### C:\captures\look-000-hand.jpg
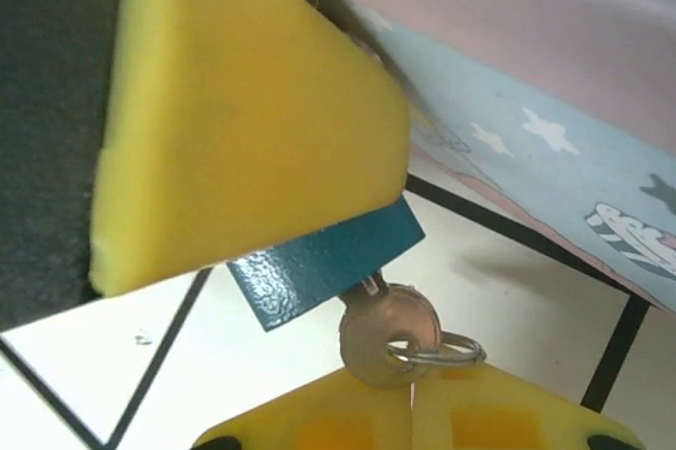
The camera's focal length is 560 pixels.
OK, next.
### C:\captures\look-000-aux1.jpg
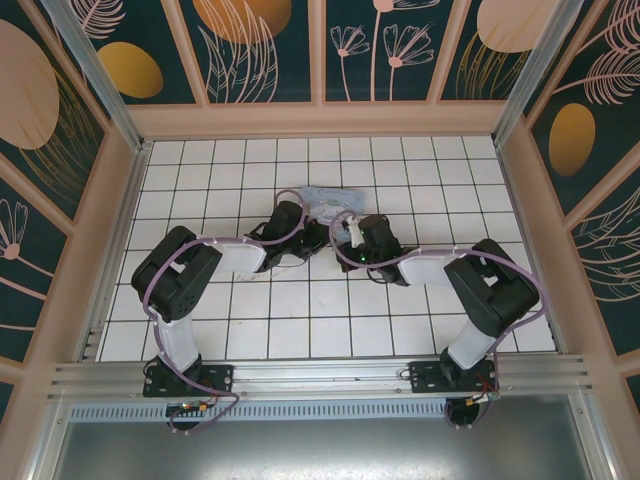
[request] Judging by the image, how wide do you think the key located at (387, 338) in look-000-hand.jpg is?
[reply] 0.015 m
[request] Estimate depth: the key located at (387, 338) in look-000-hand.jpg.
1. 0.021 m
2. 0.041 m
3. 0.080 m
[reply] 3
